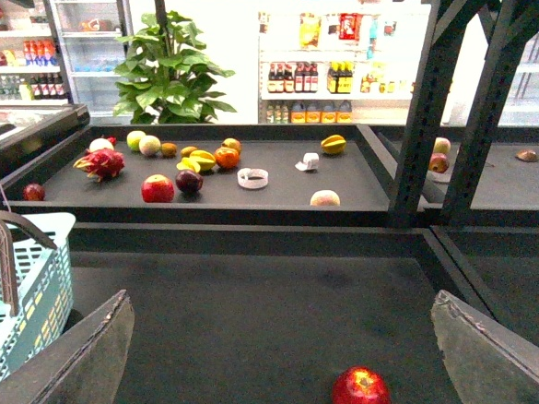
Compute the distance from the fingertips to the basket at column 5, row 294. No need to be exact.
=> 45 cm.
